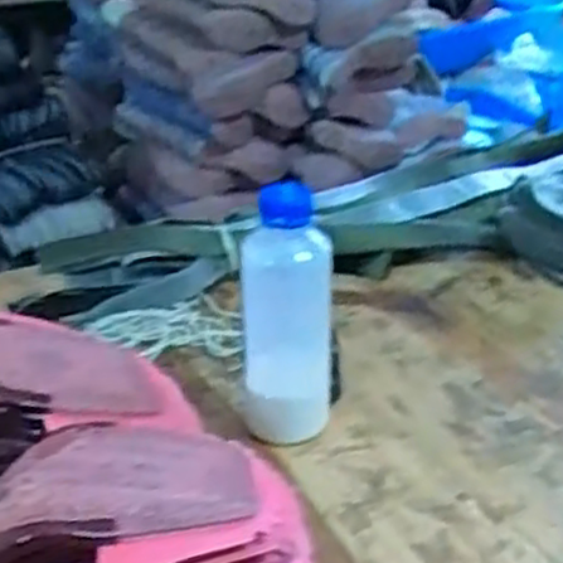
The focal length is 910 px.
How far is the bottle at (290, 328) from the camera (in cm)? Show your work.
Edge pixels: (285, 181), (285, 444)
Real size ≈ 17.2 cm
Apparent size = 444 - 181 = 263 px
Distance = focal length · real size / apparent size = 910 · 17.2 / 263 = 59.5 cm
